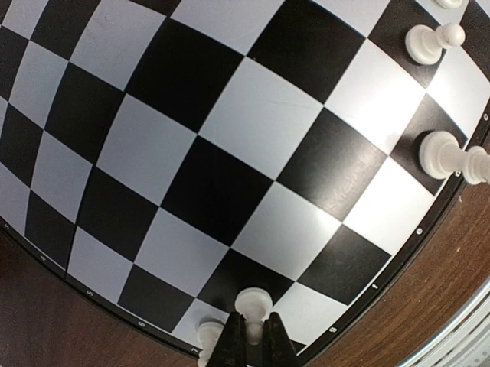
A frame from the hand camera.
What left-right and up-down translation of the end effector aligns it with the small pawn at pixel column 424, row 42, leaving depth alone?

0.061 meters right, 0.108 meters up

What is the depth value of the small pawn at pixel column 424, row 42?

about 0.068 meters

